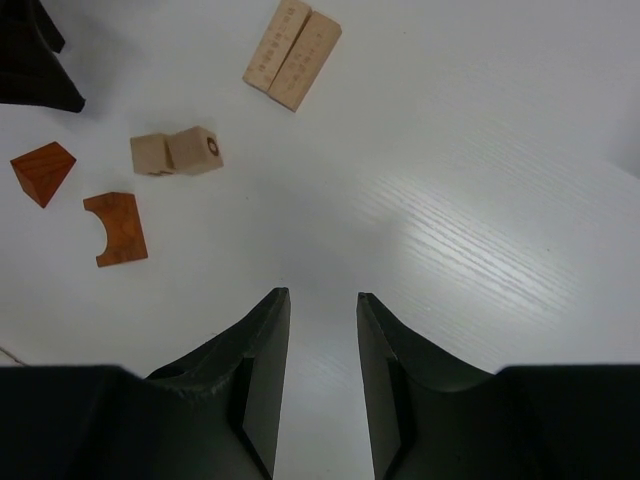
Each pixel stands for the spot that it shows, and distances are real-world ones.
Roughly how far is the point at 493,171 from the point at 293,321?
0.662 feet

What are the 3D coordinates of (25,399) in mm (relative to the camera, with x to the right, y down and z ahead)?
(-24, 12, 31)

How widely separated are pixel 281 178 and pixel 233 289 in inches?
4.11

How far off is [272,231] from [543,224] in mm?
215

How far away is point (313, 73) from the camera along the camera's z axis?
311 millimetres

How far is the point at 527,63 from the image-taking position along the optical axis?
0.973 feet

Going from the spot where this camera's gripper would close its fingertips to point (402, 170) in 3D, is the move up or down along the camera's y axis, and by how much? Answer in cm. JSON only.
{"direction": "up", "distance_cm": 8.1}

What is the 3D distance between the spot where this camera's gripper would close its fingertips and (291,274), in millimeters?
187

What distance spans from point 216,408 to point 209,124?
0.322 metres

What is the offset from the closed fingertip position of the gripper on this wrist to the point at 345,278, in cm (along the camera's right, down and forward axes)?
(1.8, 0.6, 17.7)

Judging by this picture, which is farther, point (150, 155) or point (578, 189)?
point (150, 155)

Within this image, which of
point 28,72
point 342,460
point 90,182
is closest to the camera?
point 28,72

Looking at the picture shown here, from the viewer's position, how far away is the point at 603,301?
0.295 m

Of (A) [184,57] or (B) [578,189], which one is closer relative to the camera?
(B) [578,189]

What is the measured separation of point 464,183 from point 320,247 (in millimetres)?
126

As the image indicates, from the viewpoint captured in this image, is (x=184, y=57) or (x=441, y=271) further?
(x=184, y=57)

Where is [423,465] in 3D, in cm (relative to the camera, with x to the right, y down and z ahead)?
(1.5, 3.5, 6.2)

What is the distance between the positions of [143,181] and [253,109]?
0.119m

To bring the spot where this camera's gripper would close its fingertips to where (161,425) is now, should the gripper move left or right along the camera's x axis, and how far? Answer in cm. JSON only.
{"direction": "left", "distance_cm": 1.6}

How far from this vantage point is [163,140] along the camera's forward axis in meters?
0.315

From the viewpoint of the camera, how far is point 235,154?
336 mm

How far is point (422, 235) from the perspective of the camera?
0.315 meters

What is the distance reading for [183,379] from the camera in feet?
0.228

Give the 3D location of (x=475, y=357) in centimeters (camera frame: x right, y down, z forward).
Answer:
(11.8, 9.0, 31.2)

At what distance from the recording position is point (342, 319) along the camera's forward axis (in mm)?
328

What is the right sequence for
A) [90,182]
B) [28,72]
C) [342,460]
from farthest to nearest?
[90,182] > [342,460] > [28,72]

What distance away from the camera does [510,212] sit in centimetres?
30.3
